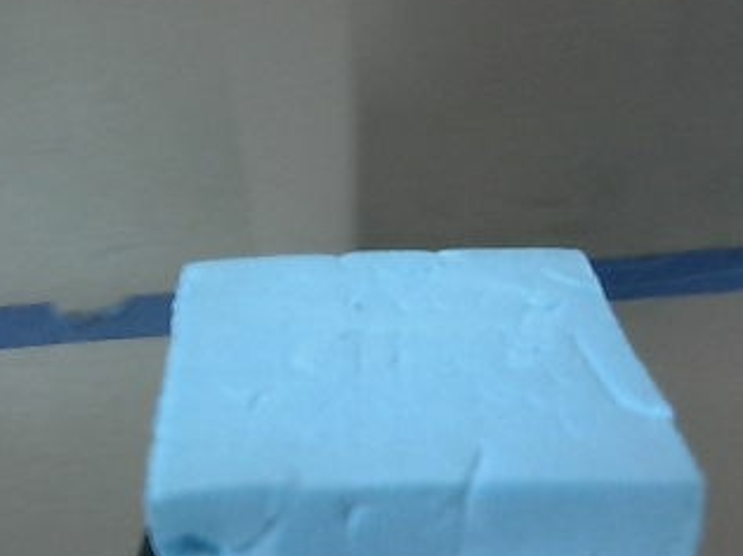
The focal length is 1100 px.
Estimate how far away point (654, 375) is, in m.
0.234
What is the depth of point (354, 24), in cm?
21.7
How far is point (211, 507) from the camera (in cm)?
11.5
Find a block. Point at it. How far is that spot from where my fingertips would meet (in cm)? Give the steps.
Where the fingertips would meet: pixel (399, 550), depth: about 16.0 cm
Block: pixel (425, 484), depth: about 11.5 cm
Ahead = object depth - fingertip depth = 11.5 - 16.0 = -4.5 cm
Right of the fingertips: about 0.0 cm
Down from the fingertips: about -2.3 cm
Straight-line distance = sqrt(ahead^2 + right^2 + down^2) = sqrt((-4.5)^2 + 0.0^2 + (-2.3)^2) = 5.1 cm
